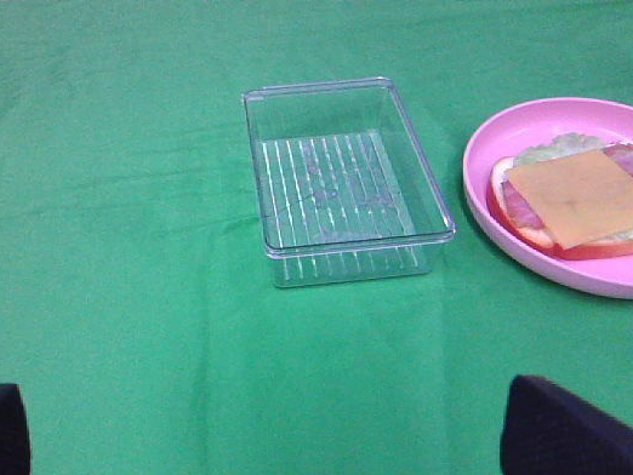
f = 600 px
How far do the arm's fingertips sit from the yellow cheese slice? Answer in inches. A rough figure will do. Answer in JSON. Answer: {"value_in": 17}
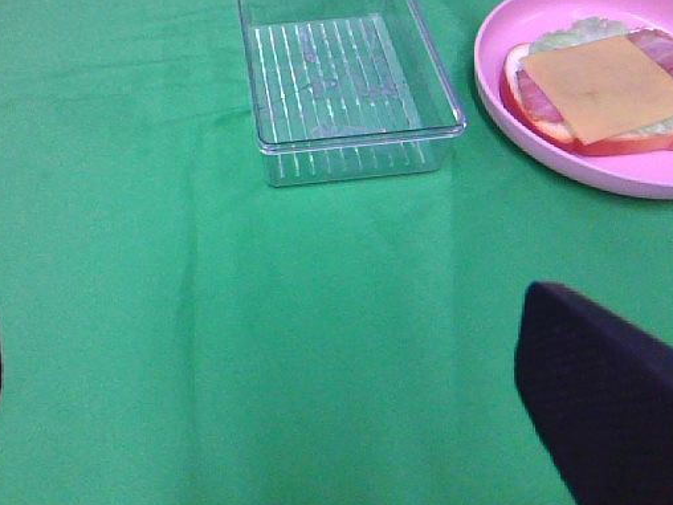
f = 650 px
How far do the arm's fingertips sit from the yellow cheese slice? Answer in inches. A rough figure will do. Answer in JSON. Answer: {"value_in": 17}
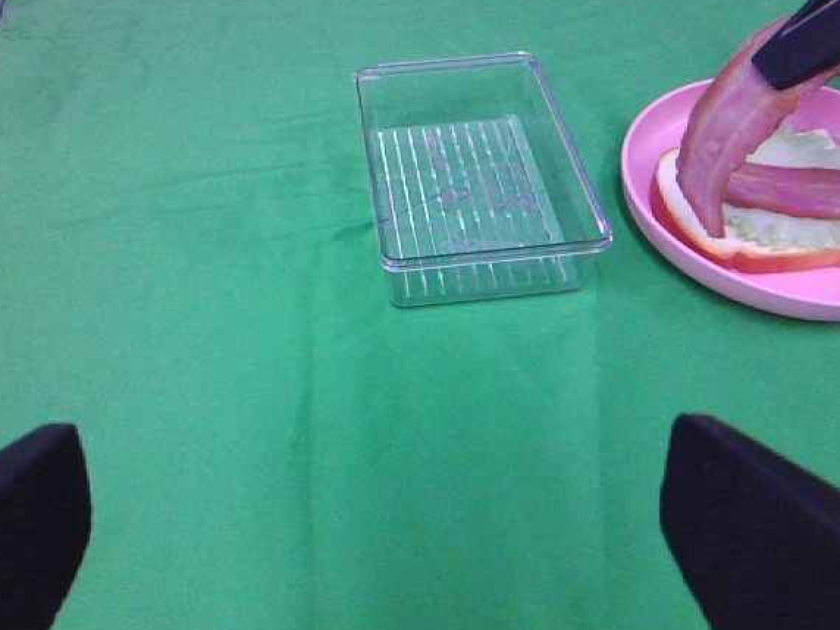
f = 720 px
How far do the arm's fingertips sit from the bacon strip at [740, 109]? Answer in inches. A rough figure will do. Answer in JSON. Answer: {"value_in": 14}
